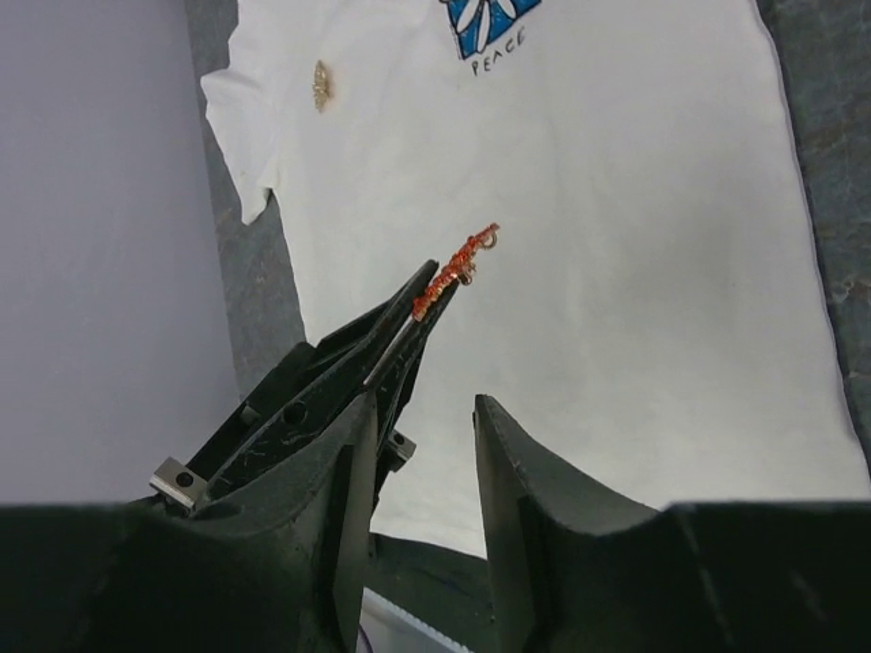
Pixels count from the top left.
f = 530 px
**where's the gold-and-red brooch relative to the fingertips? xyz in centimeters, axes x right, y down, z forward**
(1.2, -4.2, 4.5)

